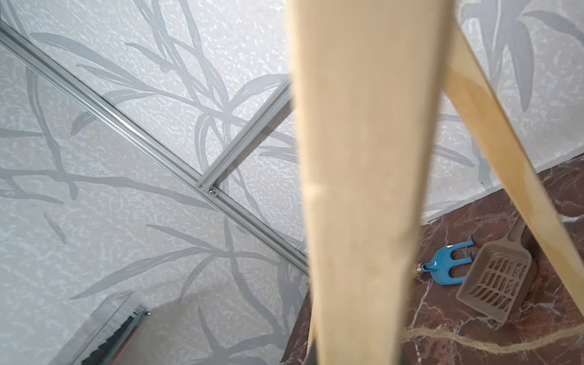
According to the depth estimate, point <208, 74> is 712 mm from the camera.
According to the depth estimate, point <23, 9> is 800 mm from the camera.
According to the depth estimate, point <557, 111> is 449 mm from the camera.
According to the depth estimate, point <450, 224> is 606 mm from the camera.
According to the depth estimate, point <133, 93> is 849 mm from the camera.
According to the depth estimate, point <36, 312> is 744 mm from the camera.
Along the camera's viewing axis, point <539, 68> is 426 mm out.
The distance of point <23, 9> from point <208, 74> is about 425 mm.
